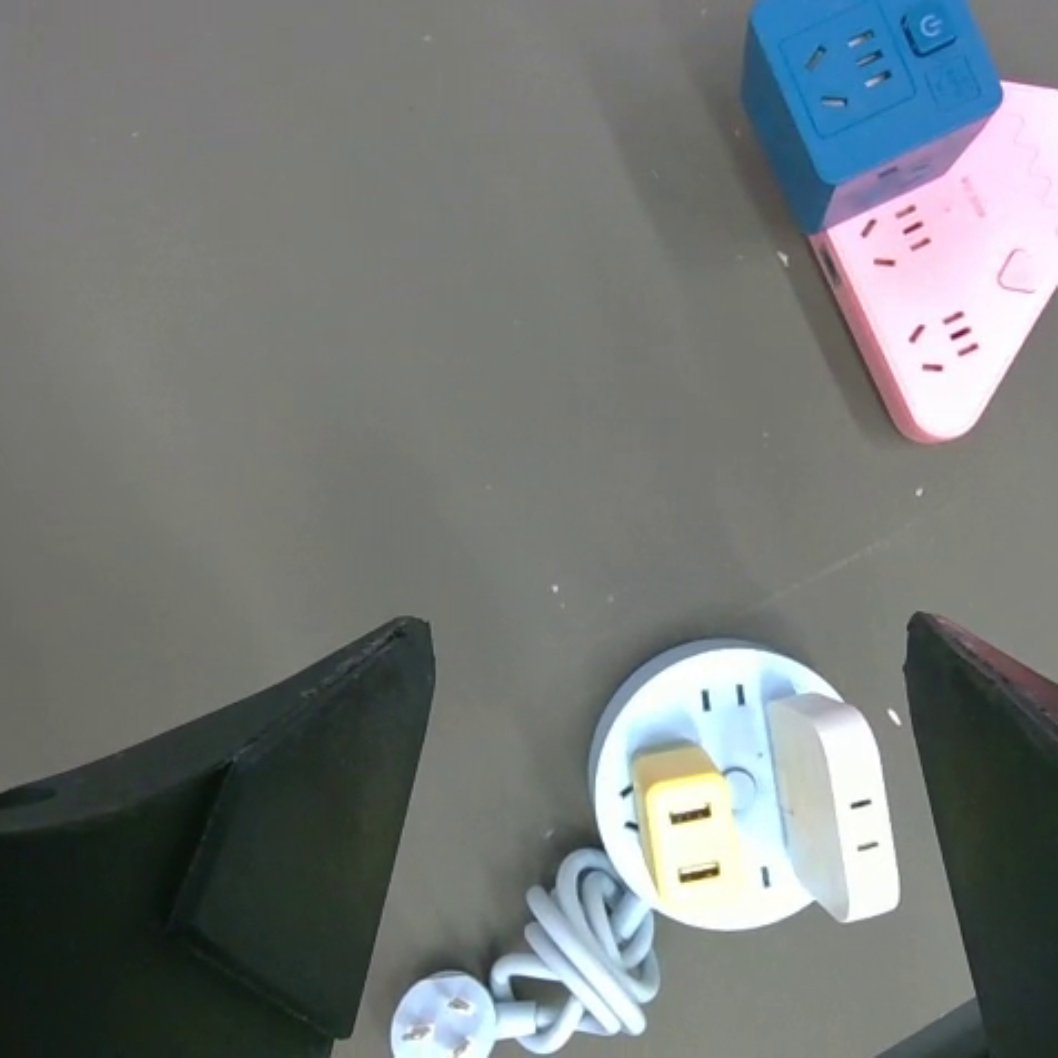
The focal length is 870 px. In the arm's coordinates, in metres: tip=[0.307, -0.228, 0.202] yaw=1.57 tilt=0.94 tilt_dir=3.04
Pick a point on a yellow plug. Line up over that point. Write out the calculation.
Yellow plug: at (681, 790)
Spot straight below the gripper: (607, 605)
Error right in the image ≈ 0.017 m
Error up in the image ≈ -0.052 m
Image right, in the arm's axes = (cos(yaw), sin(yaw)) = (cos(1.57), sin(1.57)) = (0.001, 1.000)
Image up, in the arm's axes = (-sin(yaw), cos(yaw)) = (-1.000, 0.001)
Move = error right * image right + error up * image up = 0.017 * (0.001, 1.000) + (-0.052) * (-1.000, 0.001) = (0.052, 0.017) m
Target = tip + move = (0.307, -0.228) + (0.052, 0.017) = (0.359, -0.211) m
Distance to move = sqrt(0.052^2 + 0.017^2) = 0.055 m
Lined up already (within 0.02 m)? 0.055 >= 0.02, so no
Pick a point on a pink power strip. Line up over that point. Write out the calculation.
Pink power strip: at (943, 274)
Spot straight below the gripper: (607, 605)
Error right in the image ≈ 0.117 m
Error up in the image ≈ 0.119 m
Image right, in the arm's axes = (cos(yaw), sin(yaw)) = (cos(1.57), sin(1.57)) = (0.001, 1.000)
Image up, in the arm's axes = (-sin(yaw), cos(yaw)) = (-1.000, 0.001)
Move = error right * image right + error up * image up = 0.117 * (0.001, 1.000) + 0.119 * (-1.000, 0.001) = (-0.119, 0.117) m
Target = tip + move = (0.307, -0.228) + (-0.119, 0.117) = (0.188, -0.111) m
Distance to move = sqrt((-0.119)^2 + 0.117^2) = 0.167 m
Lined up already (within 0.02 m)? 0.167 >= 0.02, so no
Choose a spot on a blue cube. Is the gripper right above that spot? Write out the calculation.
Blue cube: at (867, 85)
Spot straight below the gripper: (607, 605)
Error right in the image ≈ 0.070 m
Error up in the image ≈ 0.154 m
Image right, in the arm's axes = (cos(yaw), sin(yaw)) = (cos(1.57), sin(1.57)) = (0.001, 1.000)
Image up, in the arm's axes = (-sin(yaw), cos(yaw)) = (-1.000, 0.001)
Move = error right * image right + error up * image up = 0.070 * (0.001, 1.000) + 0.154 * (-1.000, 0.001) = (-0.154, 0.070) m
Target = tip + move = (0.307, -0.228) + (-0.154, 0.070) = (0.153, -0.158) m
Distance to move = sqrt((-0.154)^2 + 0.070^2) = 0.169 m
Lined up (within 0.02 m)? 0.169 >= 0.02, so no
